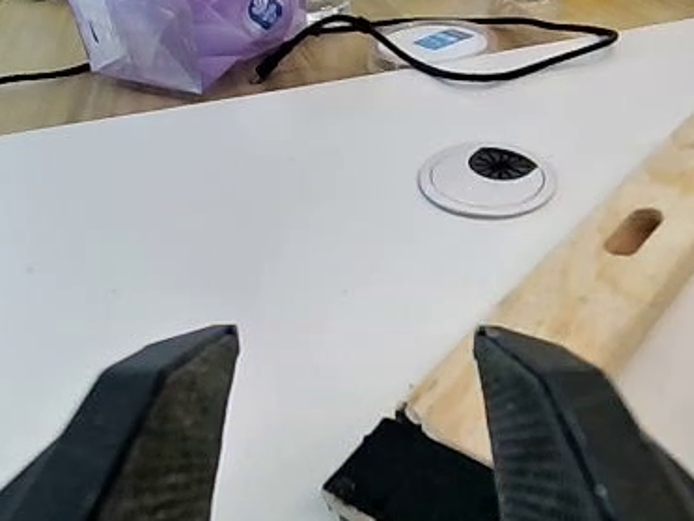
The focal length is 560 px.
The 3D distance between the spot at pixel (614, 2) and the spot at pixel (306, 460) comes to 0.445 m.
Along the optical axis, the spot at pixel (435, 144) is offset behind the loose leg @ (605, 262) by 0.101 m.
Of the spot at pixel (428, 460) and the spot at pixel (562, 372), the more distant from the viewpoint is the spot at pixel (428, 460).
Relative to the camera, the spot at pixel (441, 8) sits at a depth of 0.465 m.
